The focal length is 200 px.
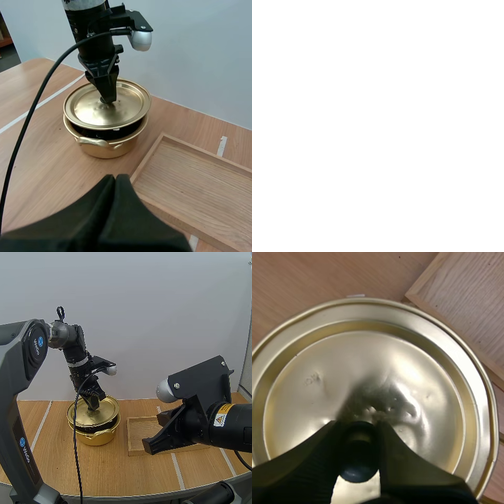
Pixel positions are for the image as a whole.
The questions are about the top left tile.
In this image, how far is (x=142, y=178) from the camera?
1.219ft

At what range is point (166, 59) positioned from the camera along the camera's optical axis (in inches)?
19.40

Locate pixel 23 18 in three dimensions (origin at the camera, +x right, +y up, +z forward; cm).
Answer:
(-32.3, 34.0, 66.4)

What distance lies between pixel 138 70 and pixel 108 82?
25.5 cm

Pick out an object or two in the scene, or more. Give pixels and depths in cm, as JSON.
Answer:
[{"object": "tray", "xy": [217, 183], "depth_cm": 36.5}, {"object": "pot", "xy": [107, 146], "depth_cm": 34.9}]

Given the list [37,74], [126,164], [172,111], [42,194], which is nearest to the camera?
[42,194]

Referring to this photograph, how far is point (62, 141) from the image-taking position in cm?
44.8

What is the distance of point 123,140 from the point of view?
0.357m

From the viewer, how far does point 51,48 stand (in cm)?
68.5

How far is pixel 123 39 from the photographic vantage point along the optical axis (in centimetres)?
52.2

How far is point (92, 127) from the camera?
1.130 feet

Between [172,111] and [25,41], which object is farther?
[25,41]

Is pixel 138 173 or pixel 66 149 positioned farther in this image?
pixel 66 149

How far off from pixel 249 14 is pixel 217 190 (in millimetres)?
324

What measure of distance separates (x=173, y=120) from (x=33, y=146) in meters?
0.326

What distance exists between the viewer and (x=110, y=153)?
389mm

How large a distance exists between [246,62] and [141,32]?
0.262 meters

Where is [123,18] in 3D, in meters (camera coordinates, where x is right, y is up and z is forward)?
(-0.003, 0.149, 0.282)
